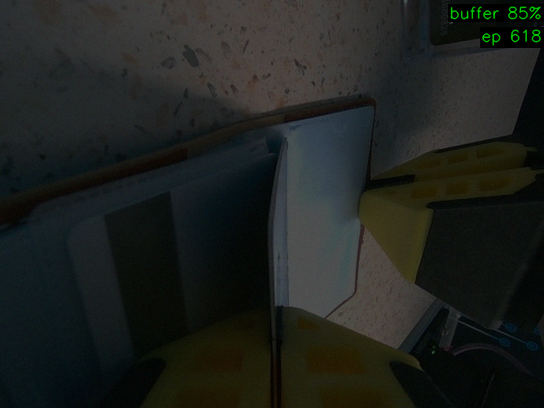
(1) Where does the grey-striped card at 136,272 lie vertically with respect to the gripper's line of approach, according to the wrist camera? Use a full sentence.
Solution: The TCP, moving up or down in the tool frame to center on the grey-striped card at 136,272, needs to go 28 mm up.
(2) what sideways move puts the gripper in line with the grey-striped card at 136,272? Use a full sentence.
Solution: The off-center distance of the grey-striped card at 136,272 from the gripper centerline is 30 mm left.
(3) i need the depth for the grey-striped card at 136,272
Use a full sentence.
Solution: From the lens, the grey-striped card at 136,272 is about 69 mm away.
